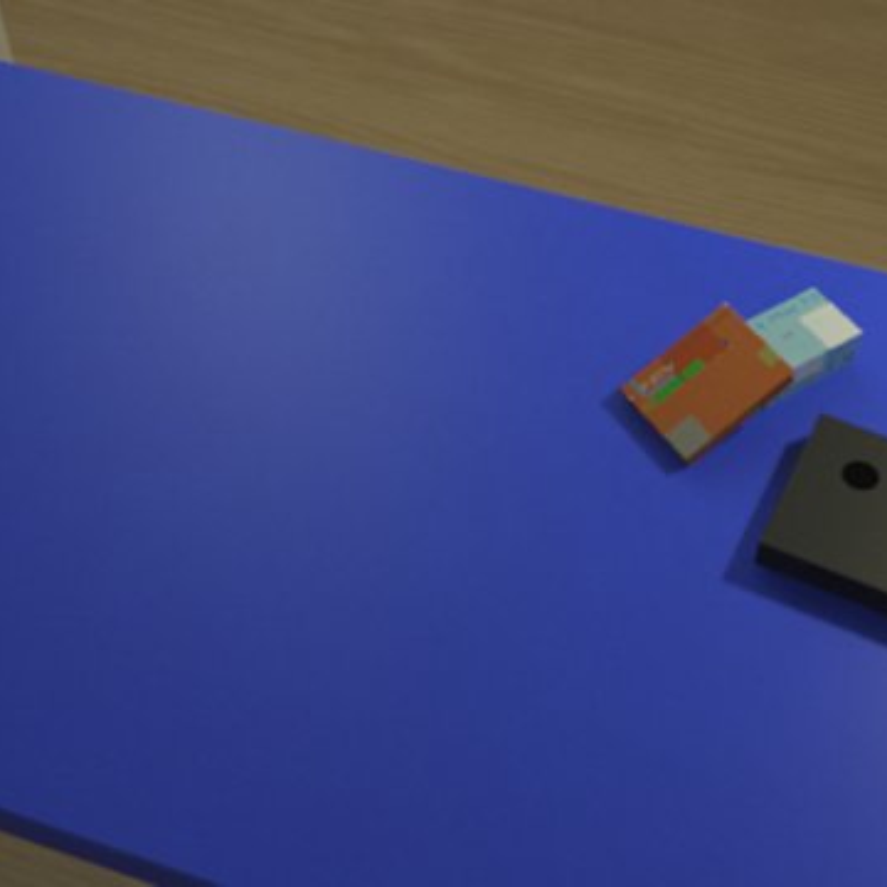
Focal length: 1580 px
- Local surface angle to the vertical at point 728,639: 90°
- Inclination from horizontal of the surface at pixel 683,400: 22°
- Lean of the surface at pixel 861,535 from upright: 90°
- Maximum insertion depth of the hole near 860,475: 1.4 cm
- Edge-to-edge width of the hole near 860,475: 2.2 cm
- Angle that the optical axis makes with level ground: 51°
